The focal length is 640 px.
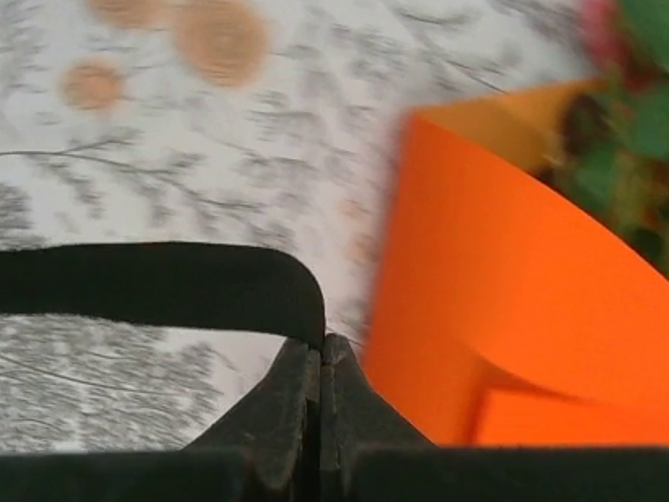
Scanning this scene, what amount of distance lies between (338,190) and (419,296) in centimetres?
6.0

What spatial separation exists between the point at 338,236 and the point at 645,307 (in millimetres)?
133

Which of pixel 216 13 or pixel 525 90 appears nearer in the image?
pixel 216 13

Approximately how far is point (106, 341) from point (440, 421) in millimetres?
133

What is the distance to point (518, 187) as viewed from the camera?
25.2cm

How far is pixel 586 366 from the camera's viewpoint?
261mm

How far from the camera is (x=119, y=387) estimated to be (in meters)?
0.244

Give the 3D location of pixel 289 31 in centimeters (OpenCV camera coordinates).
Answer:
(-1.9, -9.4, 27.3)

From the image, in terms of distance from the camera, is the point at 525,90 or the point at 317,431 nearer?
the point at 317,431

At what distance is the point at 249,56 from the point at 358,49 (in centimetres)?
5.1

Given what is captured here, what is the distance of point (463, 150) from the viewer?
0.258 metres

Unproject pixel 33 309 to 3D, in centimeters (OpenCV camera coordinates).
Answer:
(-11.2, 2.2, 23.1)

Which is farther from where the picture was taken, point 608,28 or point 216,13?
point 608,28

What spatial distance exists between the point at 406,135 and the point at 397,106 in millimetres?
18

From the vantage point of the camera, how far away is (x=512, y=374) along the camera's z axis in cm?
24.8

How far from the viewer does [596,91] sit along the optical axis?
33.0cm

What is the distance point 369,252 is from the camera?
28.8 cm

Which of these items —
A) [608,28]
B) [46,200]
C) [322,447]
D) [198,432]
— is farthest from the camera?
[608,28]

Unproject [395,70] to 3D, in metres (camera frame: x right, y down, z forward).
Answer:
(0.028, -0.083, 0.294)

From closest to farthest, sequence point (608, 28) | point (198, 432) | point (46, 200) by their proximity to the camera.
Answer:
point (46, 200), point (198, 432), point (608, 28)

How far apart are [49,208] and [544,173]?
0.225 m

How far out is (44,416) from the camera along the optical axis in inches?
9.16

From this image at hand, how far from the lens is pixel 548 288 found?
0.838ft
